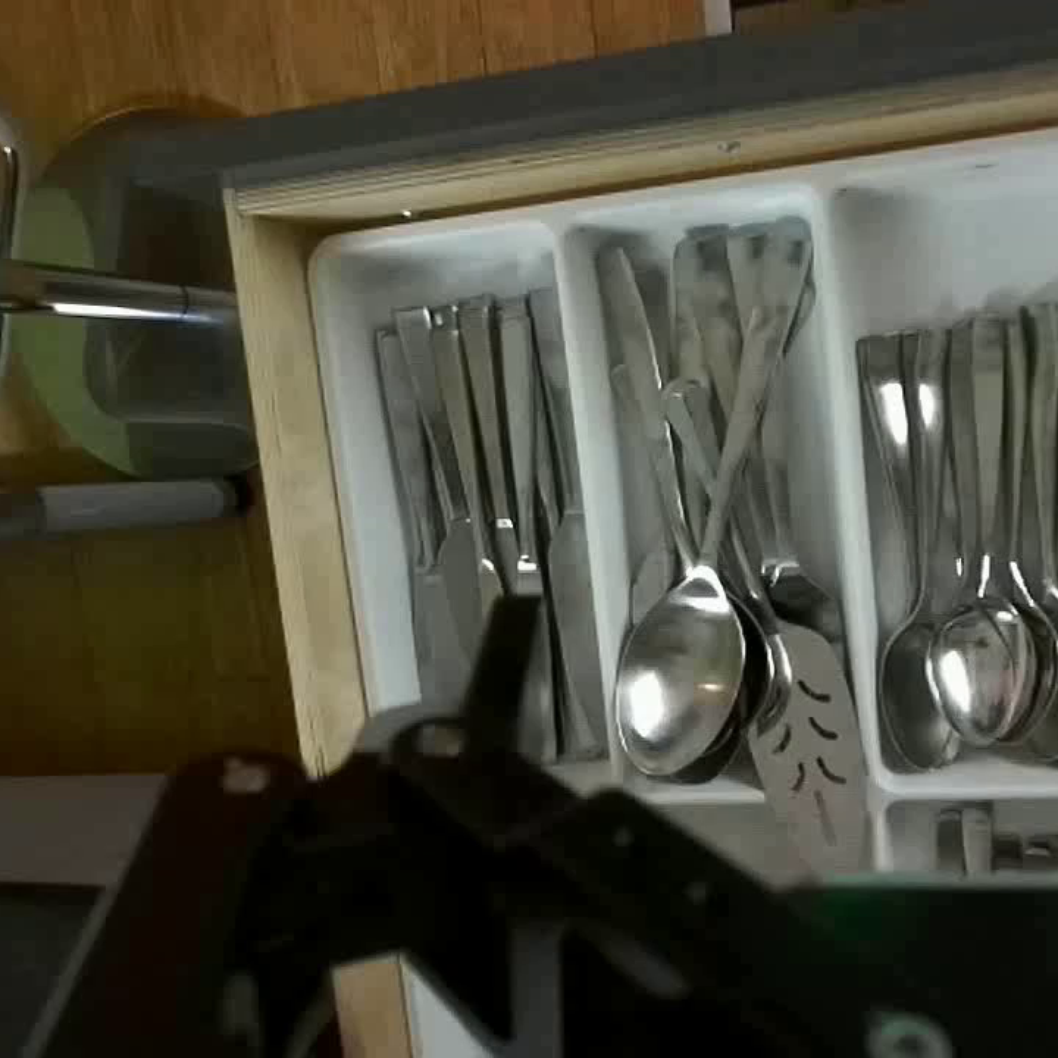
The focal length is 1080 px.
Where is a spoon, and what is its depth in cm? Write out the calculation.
Position in the image: (920, 729)
Endpoints: (915, 333), (935, 766)
Size in the image = √((935 − 915)² + (766 − 333)²) = 433 px
Actual size ≈ 19.4 cm
Distance = focal length × actual size / size in the image = 1080 × 19.4 / 433 = 48.4 cm
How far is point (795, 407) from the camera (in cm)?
50.4
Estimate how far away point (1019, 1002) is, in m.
0.08
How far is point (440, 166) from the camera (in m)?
0.48
